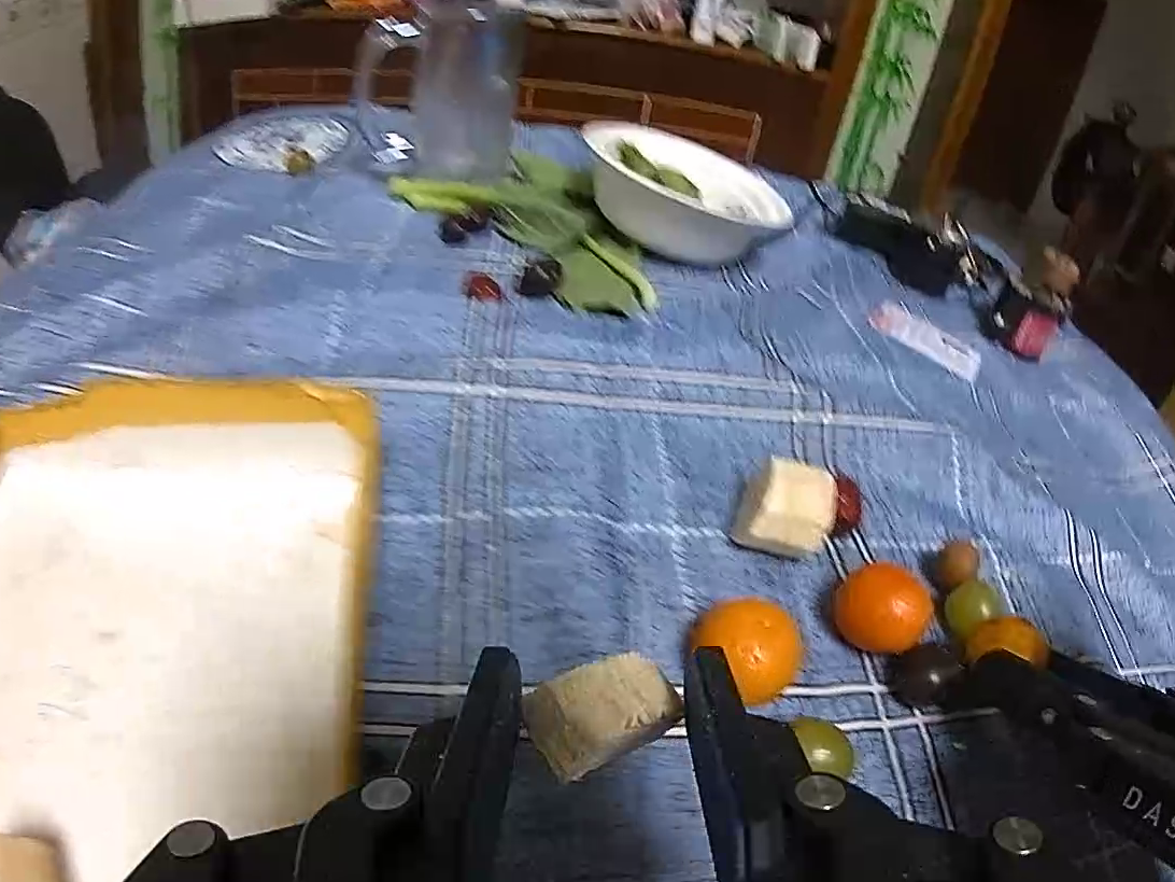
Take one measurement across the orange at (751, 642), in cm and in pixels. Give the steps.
Actual size ~ 3.4 cm
Opposite edges: (715, 604), (790, 683)
Apparent size = sqrt((790 - 715)**2 + (683 - 604)**2) = 109 px
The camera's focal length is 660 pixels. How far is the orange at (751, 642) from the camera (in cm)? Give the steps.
Depth = focal length * actual size / apparent size = 660 * 3.4 / 109 = 20.6 cm
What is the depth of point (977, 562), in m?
0.246
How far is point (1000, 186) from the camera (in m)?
3.776
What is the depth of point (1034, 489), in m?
0.299
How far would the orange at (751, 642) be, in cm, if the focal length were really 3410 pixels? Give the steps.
Depth = focal length * actual size / apparent size = 3410 * 3.4 / 109 = 106.4 cm
